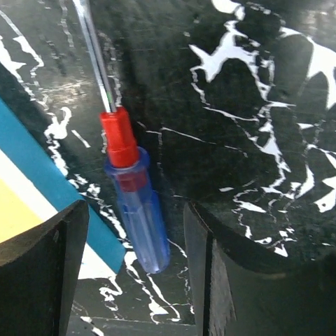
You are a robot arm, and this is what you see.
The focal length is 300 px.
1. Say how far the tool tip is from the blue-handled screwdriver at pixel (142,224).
1.1 cm
